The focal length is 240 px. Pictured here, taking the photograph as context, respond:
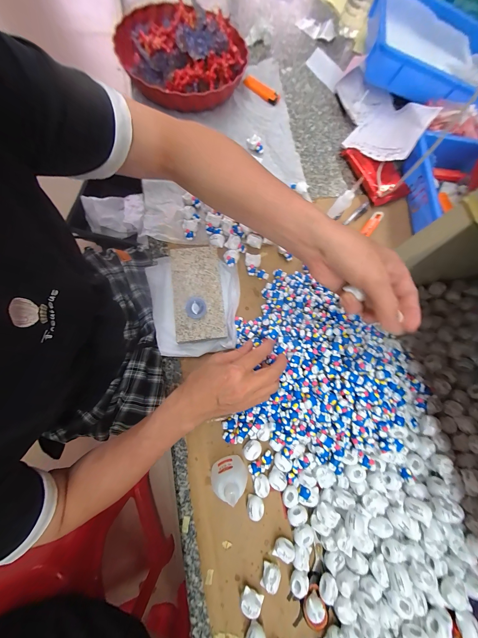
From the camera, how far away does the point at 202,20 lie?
42.1 cm

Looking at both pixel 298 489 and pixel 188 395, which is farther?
pixel 298 489

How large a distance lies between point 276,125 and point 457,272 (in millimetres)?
434

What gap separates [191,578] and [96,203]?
41.65 inches

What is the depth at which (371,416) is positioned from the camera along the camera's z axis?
30.3 cm

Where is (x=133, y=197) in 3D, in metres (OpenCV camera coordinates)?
(-0.415, -0.477, 0.930)

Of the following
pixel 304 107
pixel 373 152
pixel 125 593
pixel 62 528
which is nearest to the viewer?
pixel 62 528

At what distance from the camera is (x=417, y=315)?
23.5cm

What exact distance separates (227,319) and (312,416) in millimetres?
177

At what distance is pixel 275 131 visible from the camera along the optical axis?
478 millimetres

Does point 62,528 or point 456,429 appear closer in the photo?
point 62,528

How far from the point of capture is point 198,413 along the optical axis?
27.2 centimetres

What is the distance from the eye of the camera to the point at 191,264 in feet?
1.215

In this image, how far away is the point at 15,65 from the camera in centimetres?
16.5

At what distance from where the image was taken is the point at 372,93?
0.514 meters

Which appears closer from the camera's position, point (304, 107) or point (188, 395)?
point (188, 395)

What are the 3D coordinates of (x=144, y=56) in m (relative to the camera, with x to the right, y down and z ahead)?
(-0.165, -0.459, 0.414)

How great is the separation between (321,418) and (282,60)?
752mm

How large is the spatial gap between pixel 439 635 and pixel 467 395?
0.862 ft

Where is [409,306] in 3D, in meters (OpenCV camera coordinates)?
(0.173, -0.012, 0.239)

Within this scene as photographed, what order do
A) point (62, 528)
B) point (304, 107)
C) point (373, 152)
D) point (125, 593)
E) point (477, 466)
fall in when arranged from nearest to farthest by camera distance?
point (62, 528), point (477, 466), point (373, 152), point (304, 107), point (125, 593)

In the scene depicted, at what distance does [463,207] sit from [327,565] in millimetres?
419

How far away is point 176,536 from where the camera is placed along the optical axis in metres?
0.861
